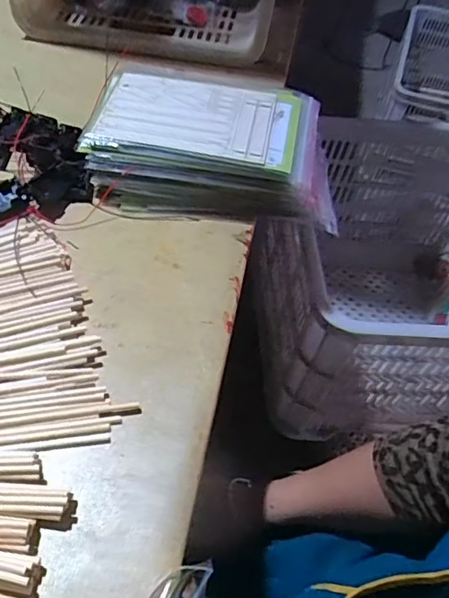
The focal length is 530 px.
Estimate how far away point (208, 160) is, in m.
0.566
